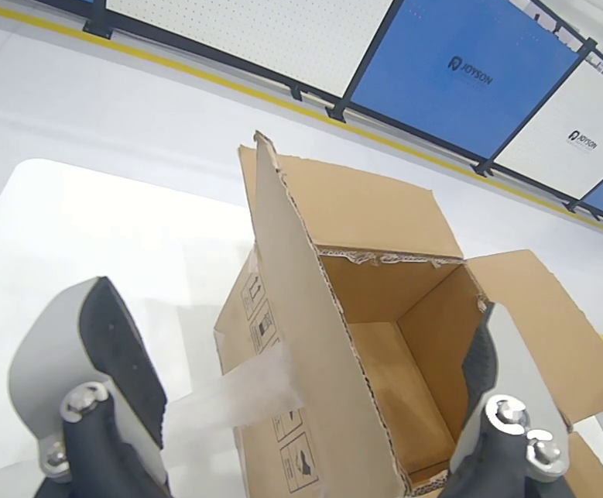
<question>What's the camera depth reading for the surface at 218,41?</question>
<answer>7.1 feet</answer>
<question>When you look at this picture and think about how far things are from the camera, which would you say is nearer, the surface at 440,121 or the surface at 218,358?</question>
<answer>The surface at 218,358</answer>
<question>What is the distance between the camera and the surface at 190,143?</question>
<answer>5.7 feet</answer>
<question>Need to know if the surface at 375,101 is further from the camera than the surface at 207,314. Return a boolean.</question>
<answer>True</answer>
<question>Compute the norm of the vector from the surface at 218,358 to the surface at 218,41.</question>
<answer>7.2 feet</answer>
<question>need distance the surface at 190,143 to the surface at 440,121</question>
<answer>6.3 feet</answer>
